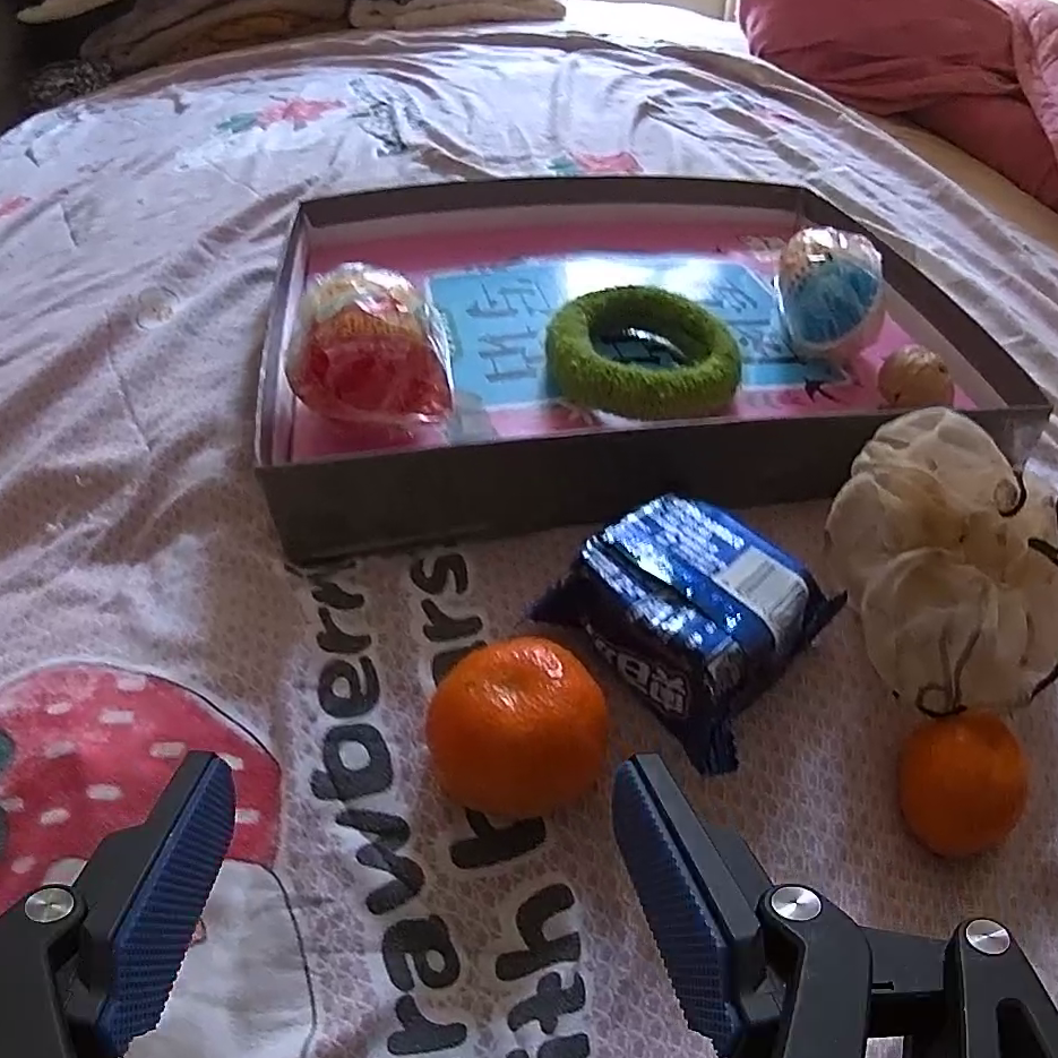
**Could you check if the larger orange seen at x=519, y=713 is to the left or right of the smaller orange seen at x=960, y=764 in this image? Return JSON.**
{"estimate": "left"}

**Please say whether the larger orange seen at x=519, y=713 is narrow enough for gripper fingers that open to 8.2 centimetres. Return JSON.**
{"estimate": true}

